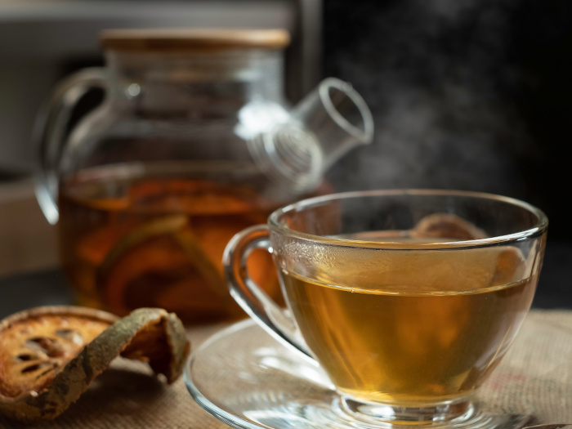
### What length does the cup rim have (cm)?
About 10.2 centimetres.

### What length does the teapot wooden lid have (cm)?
About 9.3 centimetres.

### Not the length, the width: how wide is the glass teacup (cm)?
About 11.4 centimetres.

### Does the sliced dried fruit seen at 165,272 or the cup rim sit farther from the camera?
The sliced dried fruit.

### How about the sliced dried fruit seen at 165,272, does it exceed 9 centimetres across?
No.

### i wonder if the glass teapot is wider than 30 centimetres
No.

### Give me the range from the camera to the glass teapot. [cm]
About 61.9 centimetres.

